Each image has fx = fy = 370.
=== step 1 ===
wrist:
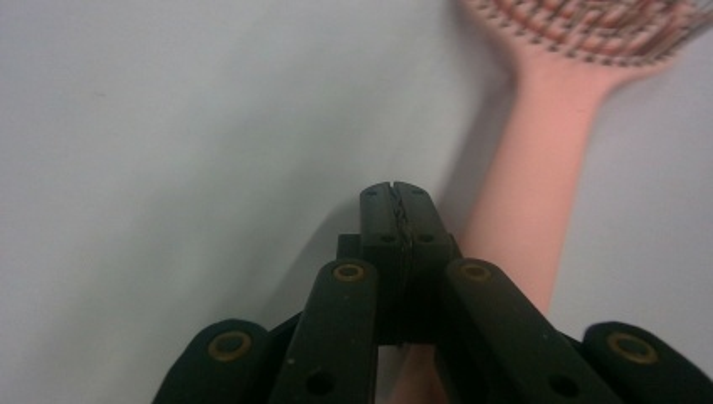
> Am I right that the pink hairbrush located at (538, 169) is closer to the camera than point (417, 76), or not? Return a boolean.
True
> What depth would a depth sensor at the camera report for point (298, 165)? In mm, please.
118
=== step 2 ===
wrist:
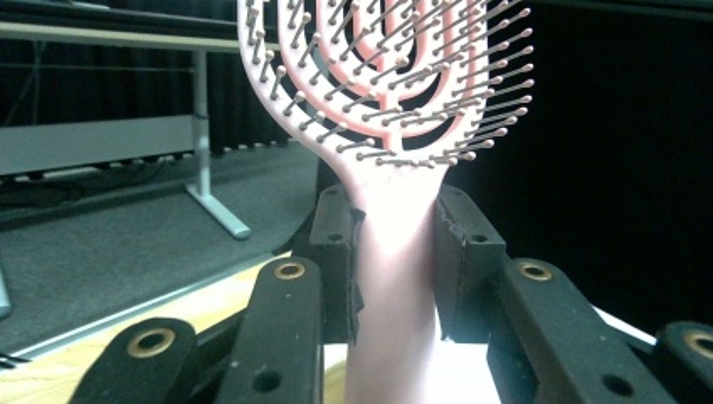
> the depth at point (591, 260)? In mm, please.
622
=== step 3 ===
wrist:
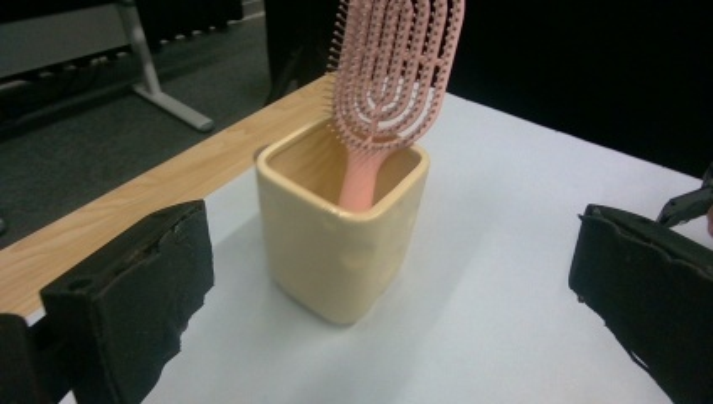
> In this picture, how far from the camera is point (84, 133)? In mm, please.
1410
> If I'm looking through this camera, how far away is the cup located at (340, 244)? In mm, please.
190
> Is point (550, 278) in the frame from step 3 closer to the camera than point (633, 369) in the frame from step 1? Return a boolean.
False
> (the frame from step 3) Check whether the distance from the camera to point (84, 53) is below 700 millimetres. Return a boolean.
False
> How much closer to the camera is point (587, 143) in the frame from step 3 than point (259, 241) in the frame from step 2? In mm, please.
1001
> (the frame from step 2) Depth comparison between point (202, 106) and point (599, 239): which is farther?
point (202, 106)
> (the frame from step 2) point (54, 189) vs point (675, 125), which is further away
point (54, 189)
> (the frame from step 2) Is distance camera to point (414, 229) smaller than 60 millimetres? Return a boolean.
False
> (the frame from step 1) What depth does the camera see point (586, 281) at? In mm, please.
108
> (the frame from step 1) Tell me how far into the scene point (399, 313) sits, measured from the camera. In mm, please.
81
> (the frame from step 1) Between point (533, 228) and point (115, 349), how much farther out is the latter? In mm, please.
22
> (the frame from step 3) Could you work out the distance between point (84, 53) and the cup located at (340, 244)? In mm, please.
1642
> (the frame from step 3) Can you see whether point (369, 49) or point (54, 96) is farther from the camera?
point (54, 96)
